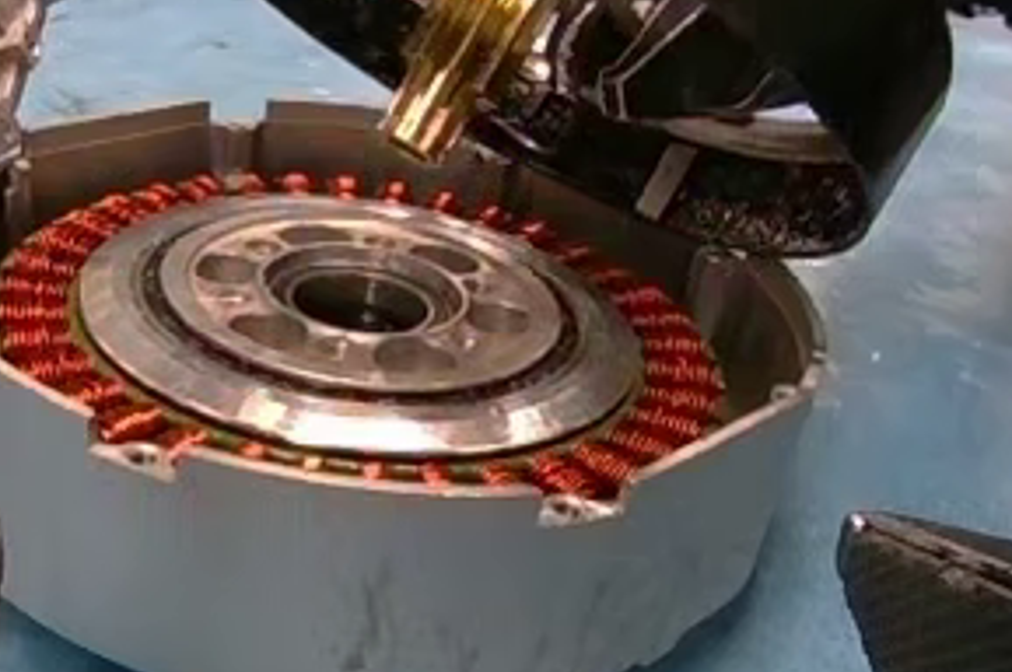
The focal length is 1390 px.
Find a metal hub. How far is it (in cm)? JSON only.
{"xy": [302, 320], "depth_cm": 14.2}
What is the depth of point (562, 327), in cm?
15.0
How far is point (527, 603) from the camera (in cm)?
11.6
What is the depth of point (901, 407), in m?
0.206
